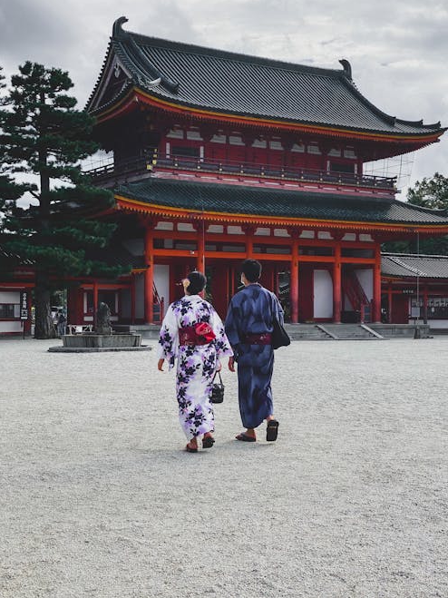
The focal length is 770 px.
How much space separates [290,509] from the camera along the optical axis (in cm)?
522

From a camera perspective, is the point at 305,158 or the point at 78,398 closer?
the point at 78,398

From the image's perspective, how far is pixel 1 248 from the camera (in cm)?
2803

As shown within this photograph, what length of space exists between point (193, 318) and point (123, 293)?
25.2 m

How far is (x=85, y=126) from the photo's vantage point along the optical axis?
27459 millimetres

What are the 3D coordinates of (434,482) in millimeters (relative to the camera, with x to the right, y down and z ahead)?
(1655, 1438, 6006)

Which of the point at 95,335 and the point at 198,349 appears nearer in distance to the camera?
the point at 198,349

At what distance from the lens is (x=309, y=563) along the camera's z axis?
4.16 meters

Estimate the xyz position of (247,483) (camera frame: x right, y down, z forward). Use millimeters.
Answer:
(181, 1442, 5996)

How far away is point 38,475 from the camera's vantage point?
247 inches

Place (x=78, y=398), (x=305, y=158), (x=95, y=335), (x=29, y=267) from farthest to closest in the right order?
1. (x=305, y=158)
2. (x=29, y=267)
3. (x=95, y=335)
4. (x=78, y=398)

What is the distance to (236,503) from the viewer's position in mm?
5391

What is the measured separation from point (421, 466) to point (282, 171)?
27.9m

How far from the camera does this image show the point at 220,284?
34.0m

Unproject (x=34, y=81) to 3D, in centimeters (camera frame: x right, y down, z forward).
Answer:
(-671, -769, 2705)

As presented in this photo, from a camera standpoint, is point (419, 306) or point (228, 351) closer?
point (228, 351)

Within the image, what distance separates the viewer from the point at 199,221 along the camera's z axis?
30767 millimetres

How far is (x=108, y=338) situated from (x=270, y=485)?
16577 millimetres

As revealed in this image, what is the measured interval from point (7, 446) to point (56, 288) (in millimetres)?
21399

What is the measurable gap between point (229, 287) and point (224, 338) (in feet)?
85.2

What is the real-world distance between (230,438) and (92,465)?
6.16 feet

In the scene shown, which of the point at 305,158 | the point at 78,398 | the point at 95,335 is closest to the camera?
the point at 78,398

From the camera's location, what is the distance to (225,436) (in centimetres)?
823
